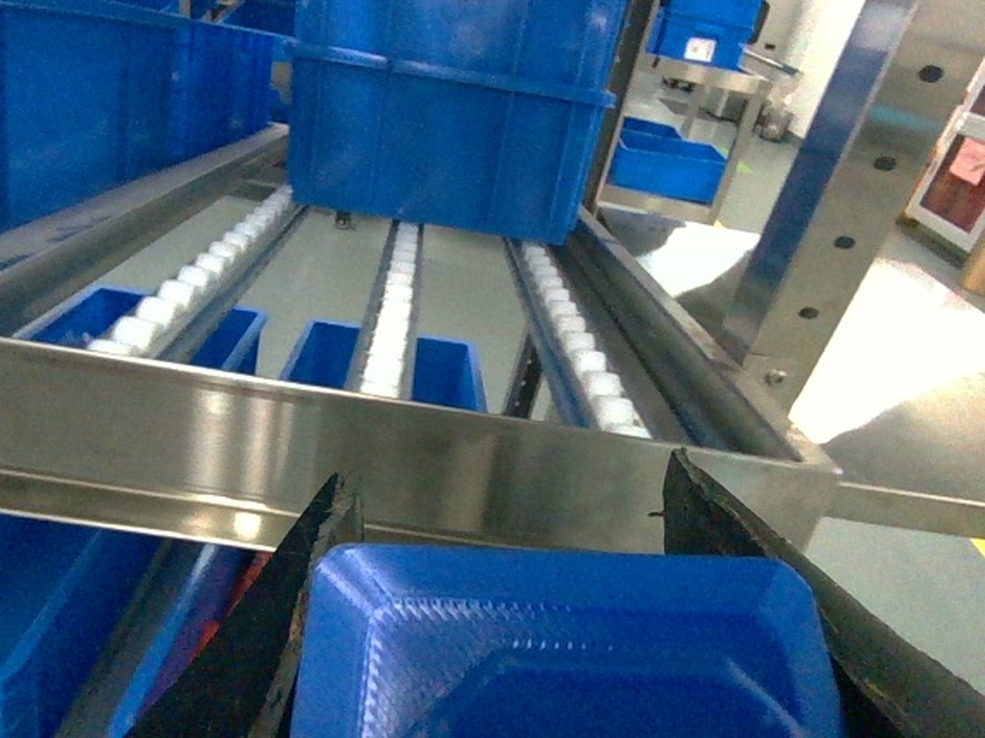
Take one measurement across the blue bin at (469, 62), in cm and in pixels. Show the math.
True size ≈ 31.5 cm
Opposite edges: (296, 37), (605, 83)
Size in pixels = √((605 - 296)² + (83 - 37)²) = 312 px
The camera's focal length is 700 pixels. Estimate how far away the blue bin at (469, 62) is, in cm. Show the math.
Depth = focal length · true size / size in pixels = 700 · 31.5 / 312 = 70.7 cm
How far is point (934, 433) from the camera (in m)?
0.685
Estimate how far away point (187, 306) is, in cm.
47.7
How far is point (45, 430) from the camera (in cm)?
33.2
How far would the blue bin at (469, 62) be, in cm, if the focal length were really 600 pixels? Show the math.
Depth = focal length · true size / size in pixels = 600 · 31.5 / 312 = 60.6 cm
